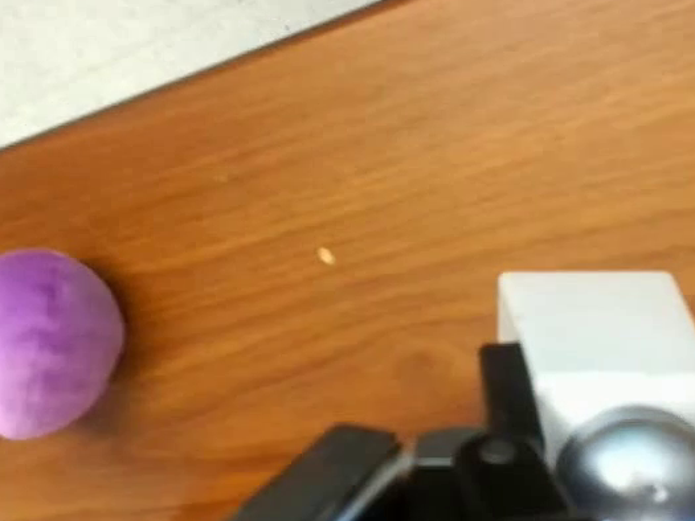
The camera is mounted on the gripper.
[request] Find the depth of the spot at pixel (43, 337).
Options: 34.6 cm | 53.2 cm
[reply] 34.6 cm
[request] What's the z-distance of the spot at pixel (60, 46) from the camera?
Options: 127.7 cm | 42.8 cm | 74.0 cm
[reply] 127.7 cm
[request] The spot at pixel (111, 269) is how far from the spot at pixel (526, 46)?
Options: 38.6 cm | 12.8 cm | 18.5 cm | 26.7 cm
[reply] 18.5 cm
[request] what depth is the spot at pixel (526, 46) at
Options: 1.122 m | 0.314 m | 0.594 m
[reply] 0.314 m
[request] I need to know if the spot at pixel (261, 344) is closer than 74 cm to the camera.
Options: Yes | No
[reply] Yes
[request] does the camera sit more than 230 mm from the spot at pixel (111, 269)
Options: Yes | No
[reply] Yes
